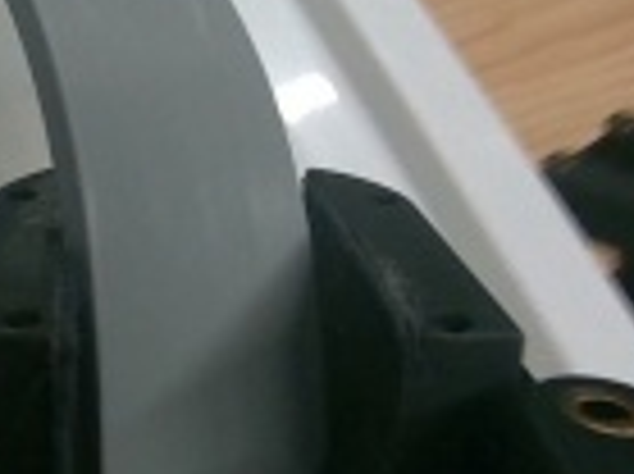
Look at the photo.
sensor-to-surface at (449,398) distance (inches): 3.0
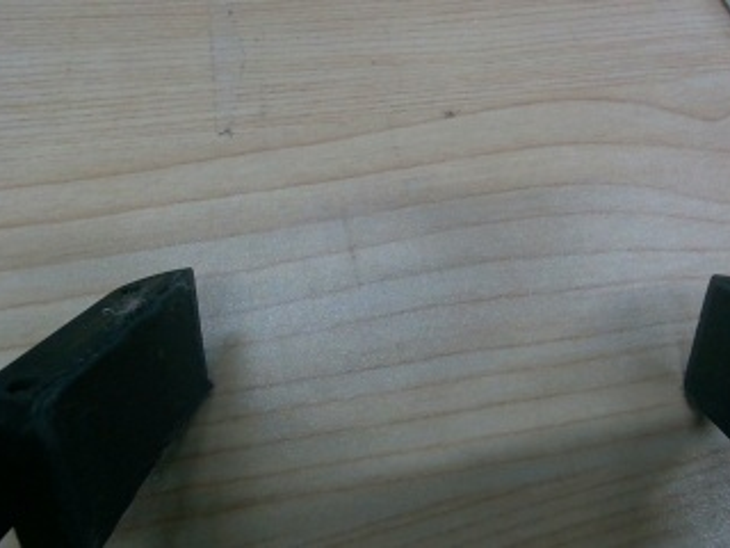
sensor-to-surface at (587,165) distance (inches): 4.5
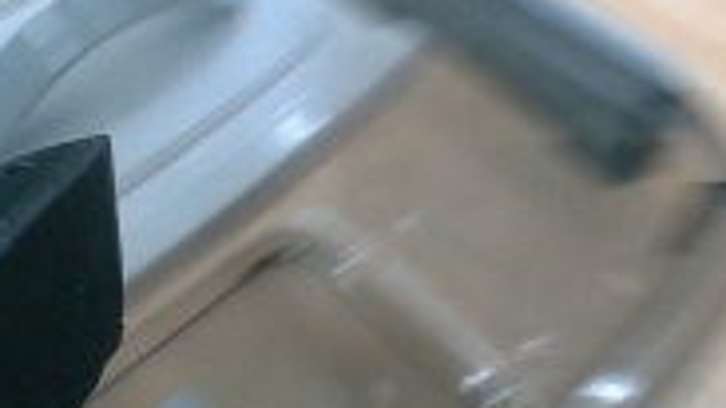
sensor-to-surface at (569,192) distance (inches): 12.1
